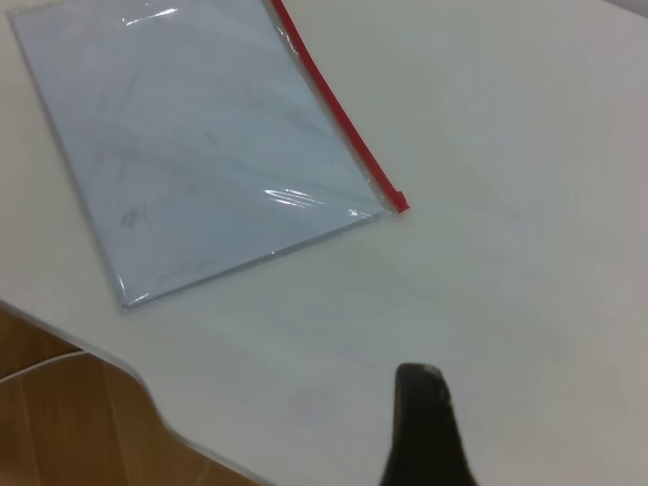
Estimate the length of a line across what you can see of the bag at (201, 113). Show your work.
Actual size ≈ 23.2 cm
Edges: (68, 167), (317, 68)
Size in the image = √((317 - 68)² + (167 - 68)²) = 268 px
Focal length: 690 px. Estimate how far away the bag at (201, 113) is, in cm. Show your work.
Depth = focal length · actual size / size in the image = 690 · 23.2 / 268 = 59.7 cm
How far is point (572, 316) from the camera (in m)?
0.52
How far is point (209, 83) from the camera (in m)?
0.60
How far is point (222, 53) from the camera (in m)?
0.62
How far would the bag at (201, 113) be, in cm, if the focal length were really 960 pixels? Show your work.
Depth = focal length · actual size / size in the image = 960 · 23.2 / 268 = 83.1 cm
